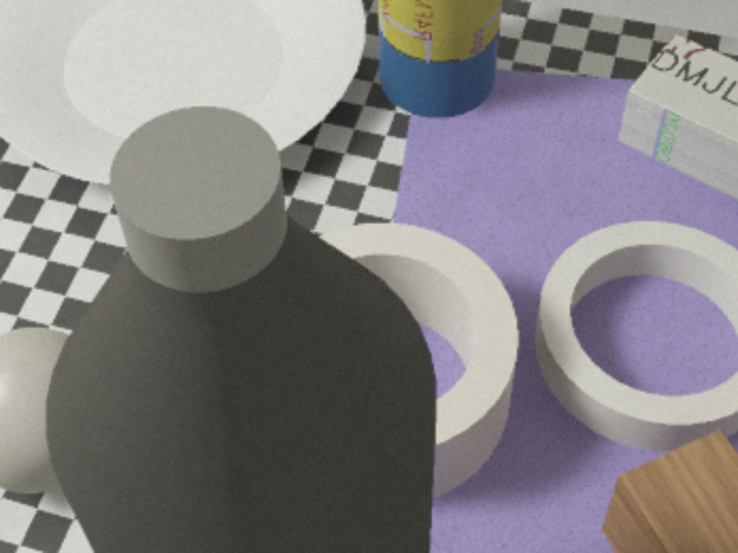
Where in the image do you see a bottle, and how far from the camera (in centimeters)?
(249,443), 24.0 centimeters

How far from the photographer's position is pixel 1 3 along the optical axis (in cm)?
65.9

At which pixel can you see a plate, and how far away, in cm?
(164,32), 66.9 cm

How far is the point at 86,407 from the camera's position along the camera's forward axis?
0.25m

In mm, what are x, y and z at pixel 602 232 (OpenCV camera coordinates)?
(104, -20, 561)

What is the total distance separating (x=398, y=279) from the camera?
54.2 centimetres

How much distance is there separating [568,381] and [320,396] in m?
0.29

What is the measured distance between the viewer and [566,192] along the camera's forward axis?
605 millimetres

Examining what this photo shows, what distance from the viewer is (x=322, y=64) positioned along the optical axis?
638 millimetres

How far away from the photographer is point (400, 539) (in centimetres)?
28.2

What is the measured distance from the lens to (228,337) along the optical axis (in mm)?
229

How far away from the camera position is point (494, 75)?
2.092ft

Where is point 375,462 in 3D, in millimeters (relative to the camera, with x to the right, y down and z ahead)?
(1, 38, 258)
